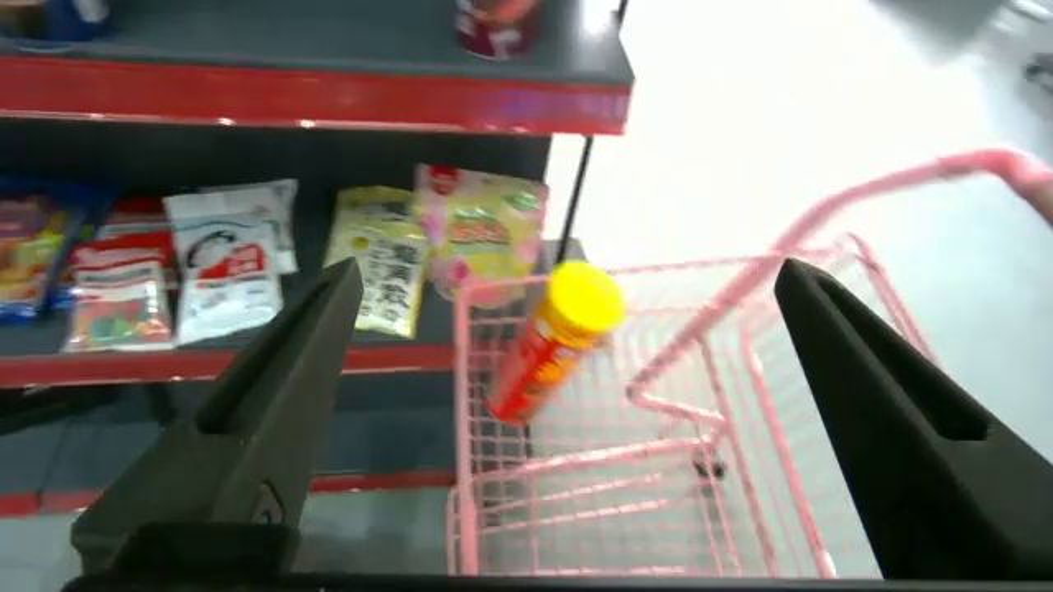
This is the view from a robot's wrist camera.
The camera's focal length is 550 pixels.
**Question:** the depth at the red can at (505, 38)?
A) 42 centimetres B) 73 centimetres
**Answer:** A

**Question:** I need the width of the yellow lid.
A) 13 centimetres B) 7 centimetres
**Answer:** B

